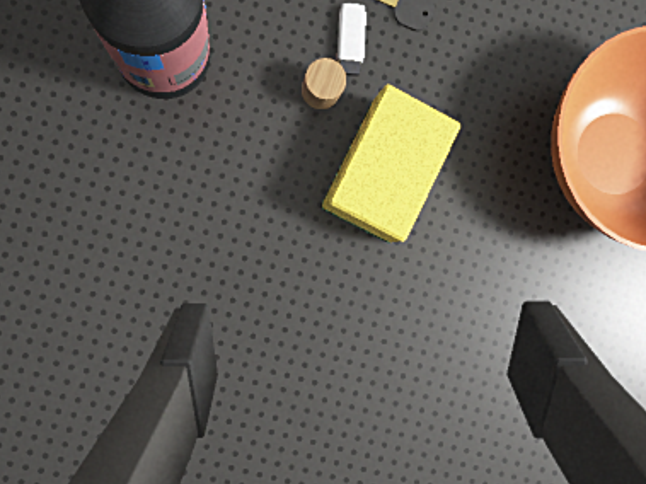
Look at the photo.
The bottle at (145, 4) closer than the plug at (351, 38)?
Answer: Yes
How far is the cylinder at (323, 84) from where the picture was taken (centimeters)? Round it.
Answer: 36 cm
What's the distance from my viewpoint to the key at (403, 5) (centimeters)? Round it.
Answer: 40 cm
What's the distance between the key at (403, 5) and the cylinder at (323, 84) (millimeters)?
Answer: 91 mm
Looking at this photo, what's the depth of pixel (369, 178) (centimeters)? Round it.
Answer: 35 cm
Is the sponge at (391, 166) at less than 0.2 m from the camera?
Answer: No
